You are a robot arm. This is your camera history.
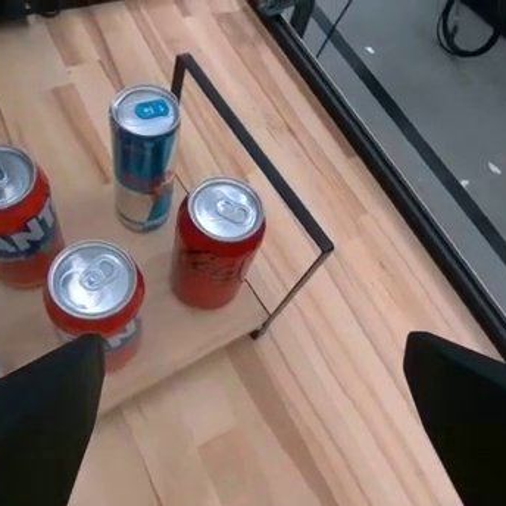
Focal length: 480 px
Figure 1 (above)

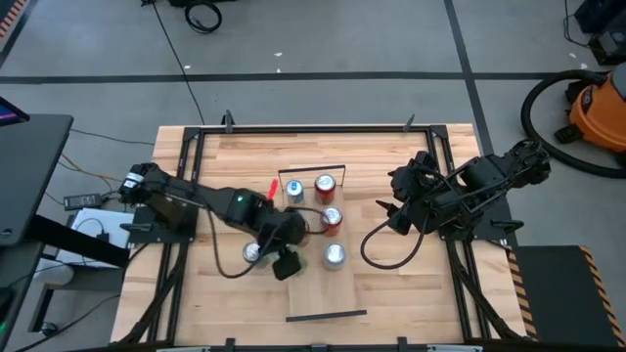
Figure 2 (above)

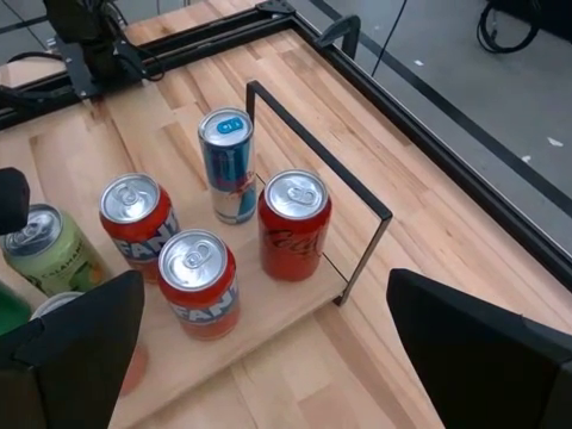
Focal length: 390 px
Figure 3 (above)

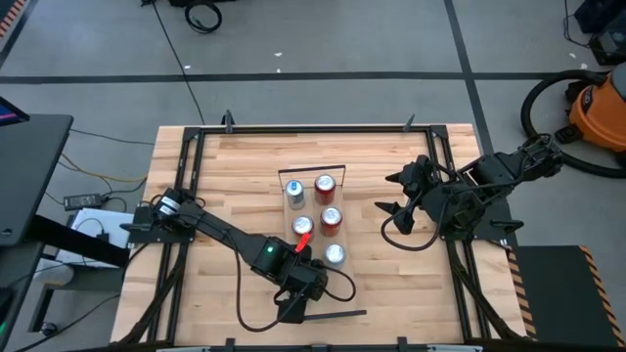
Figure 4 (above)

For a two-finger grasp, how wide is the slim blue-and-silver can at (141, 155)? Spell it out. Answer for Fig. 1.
two inches

